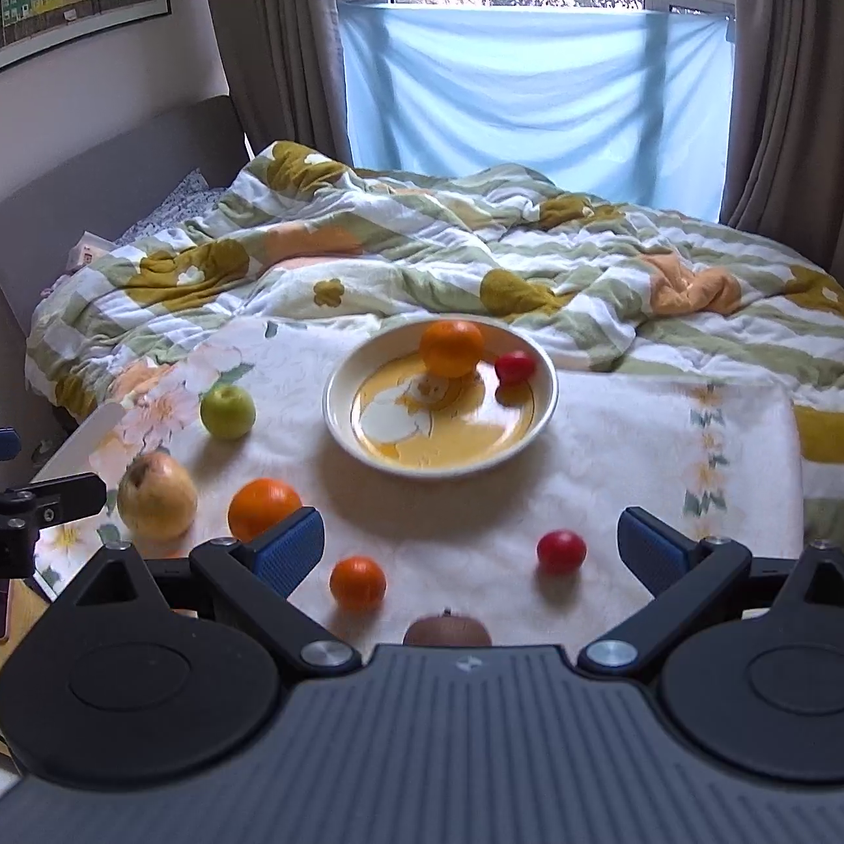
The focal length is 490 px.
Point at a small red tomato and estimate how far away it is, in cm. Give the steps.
Position in the image: (559, 551)
Edges: (536, 551), (586, 551)
Span in pixels = 586 - 536 = 50 px
Actual span ≈ 3.3 cm
Depth = focal length · actual span / span in pixels = 490 · 3.3 / 50 = 32.3 cm
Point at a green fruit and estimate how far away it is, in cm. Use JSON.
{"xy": [226, 407], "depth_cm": 39.2}
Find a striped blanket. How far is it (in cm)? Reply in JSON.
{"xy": [310, 239], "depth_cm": 102.1}
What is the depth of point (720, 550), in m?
0.084
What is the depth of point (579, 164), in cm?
142.8
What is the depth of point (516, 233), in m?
1.135
